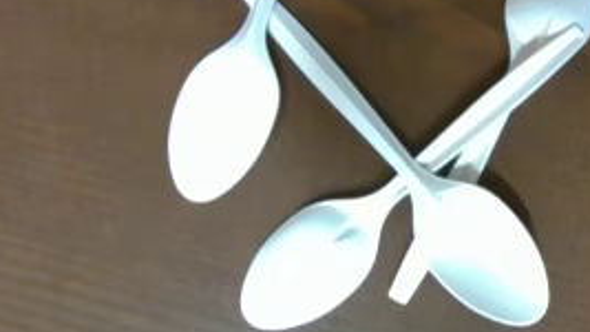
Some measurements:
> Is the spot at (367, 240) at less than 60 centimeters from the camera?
Yes
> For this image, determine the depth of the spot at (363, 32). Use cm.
It's about 28.6 centimeters away.
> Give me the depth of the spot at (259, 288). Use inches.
10.9 inches.
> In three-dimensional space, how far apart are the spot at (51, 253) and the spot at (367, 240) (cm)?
That's roughly 12.1 centimeters.
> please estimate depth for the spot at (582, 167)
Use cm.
About 27.3 centimeters.
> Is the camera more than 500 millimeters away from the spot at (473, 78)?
No
